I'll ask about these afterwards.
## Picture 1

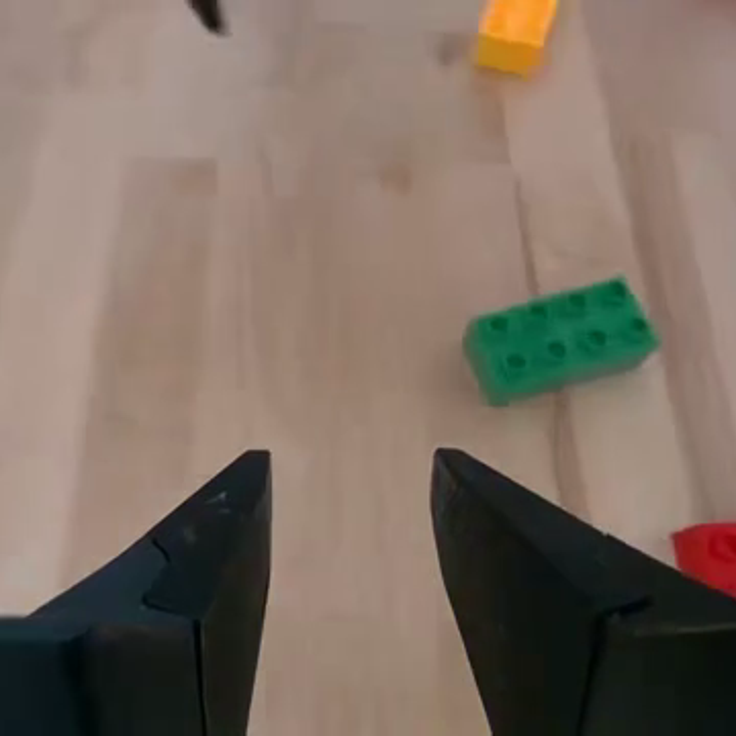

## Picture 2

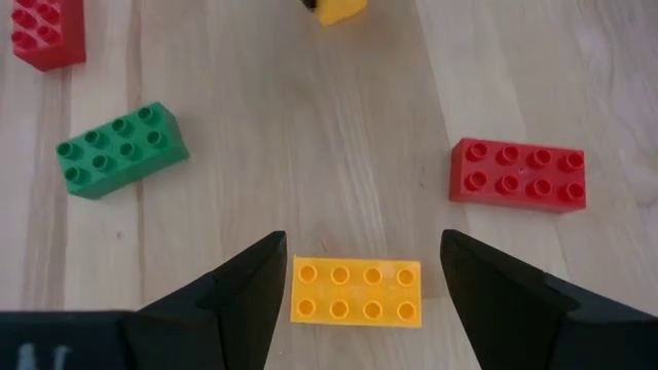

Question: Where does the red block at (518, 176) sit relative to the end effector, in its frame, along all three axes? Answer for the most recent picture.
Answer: right by 88 mm; up by 1 mm; forward by 68 mm

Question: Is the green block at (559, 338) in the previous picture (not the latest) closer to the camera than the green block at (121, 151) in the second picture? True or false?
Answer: false

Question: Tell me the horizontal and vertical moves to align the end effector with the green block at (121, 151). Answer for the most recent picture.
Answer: left by 125 mm; up by 10 mm

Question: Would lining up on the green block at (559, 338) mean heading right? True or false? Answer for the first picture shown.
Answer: true

